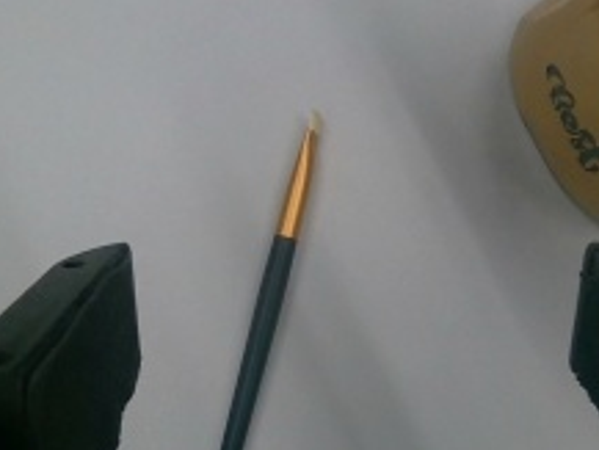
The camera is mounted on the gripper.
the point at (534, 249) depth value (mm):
193
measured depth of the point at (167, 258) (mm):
192
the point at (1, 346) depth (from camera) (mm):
66
